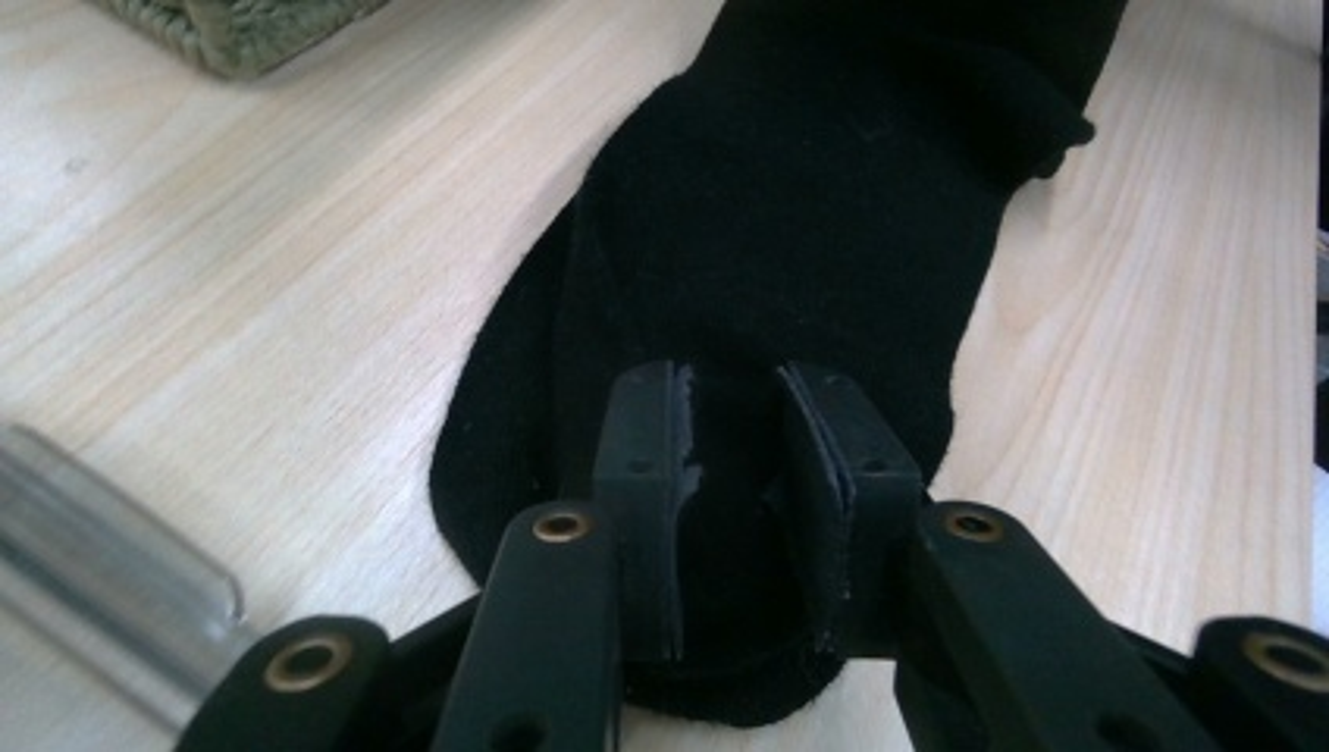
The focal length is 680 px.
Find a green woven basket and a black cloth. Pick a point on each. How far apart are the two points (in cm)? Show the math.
Green woven basket: at (236, 39), depth ≈ 12.5 cm
Black cloth: at (772, 233), depth ≈ 12.9 cm
Difference across the image ≈ 10.6 cm
Depth difference = 12.9 - 12.5 = 0.4 cm
Total distance = √(difference across the image² + depth difference²) = √(10.6² + 0.4²) = 10.6 cm
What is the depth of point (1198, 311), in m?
0.166
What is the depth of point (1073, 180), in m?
0.179
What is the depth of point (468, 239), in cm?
12.8
